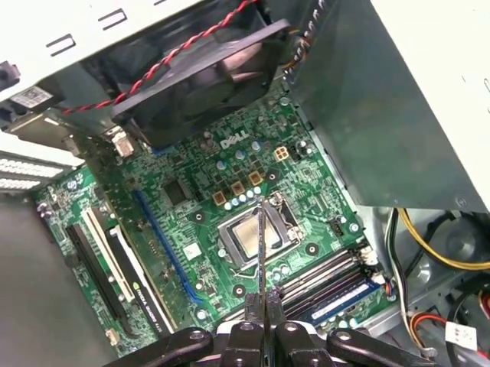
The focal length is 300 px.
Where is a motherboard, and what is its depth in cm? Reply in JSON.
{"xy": [154, 227], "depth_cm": 25.8}
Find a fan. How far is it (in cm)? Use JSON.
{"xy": [218, 78], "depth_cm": 16.4}
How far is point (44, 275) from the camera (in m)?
0.235
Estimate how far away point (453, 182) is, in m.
0.149
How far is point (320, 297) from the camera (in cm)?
26.5
